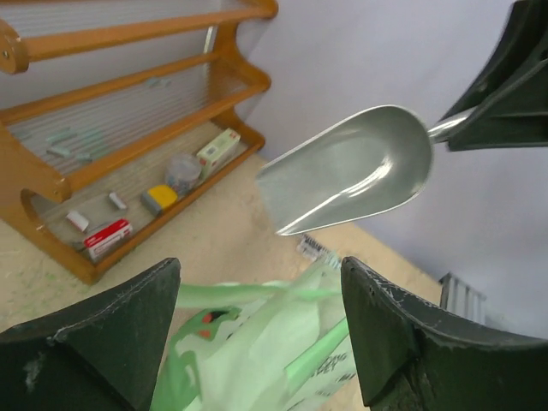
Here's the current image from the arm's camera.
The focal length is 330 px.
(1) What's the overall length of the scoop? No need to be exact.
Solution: Maybe 0.16 metres.
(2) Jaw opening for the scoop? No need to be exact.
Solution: 0.08 metres wide.
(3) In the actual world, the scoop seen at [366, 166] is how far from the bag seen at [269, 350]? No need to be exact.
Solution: About 0.17 metres, straight-line.
